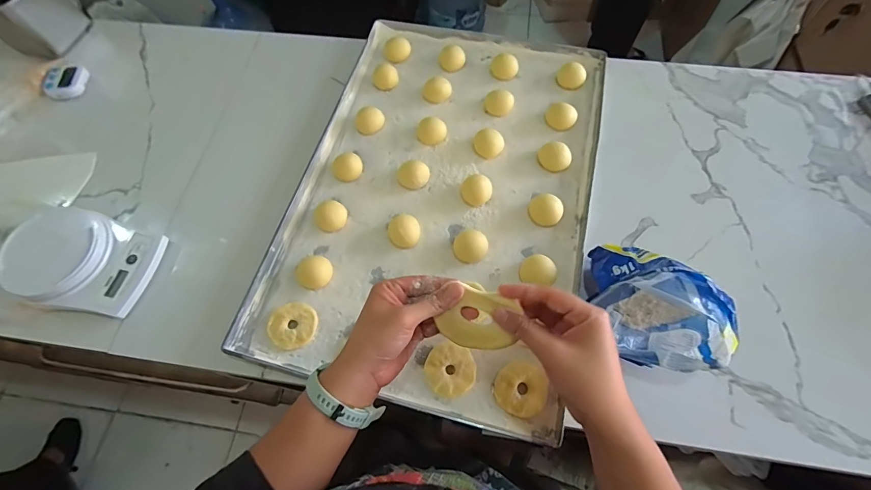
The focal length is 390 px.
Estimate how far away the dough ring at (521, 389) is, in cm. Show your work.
Edges: (521, 360), (521, 418)
Real size ~ 6.9 cm
Apparent size = 418 - 360 = 58 px
Distance from the camera = focal length * real size / apparent size = 390 * 6.9 / 58 = 46.4 cm
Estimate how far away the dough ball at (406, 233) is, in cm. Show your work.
Edges: (404, 213), (404, 249)
Real size ~ 5.0 cm
Apparent size = 249 - 213 = 36 px
Distance from the camera = focal length * real size / apparent size = 390 * 5.0 / 36 = 54.2 cm
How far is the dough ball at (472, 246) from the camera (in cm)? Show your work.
Edges: (452, 246), (488, 245)
Real size ~ 5.0 cm
Apparent size = sqrt((488 - 452)**2 + (246 - 245)**2) = 36 px
Distance from the camera = focal length * real size / apparent size = 390 * 5.0 / 36 = 54.2 cm
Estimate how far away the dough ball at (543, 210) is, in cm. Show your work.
Edges: (527, 210), (564, 210)
Real size ~ 5.2 cm
Apparent size = 564 - 527 = 37 px
Distance from the camera = focal length * real size / apparent size = 390 * 5.2 / 37 = 54.8 cm
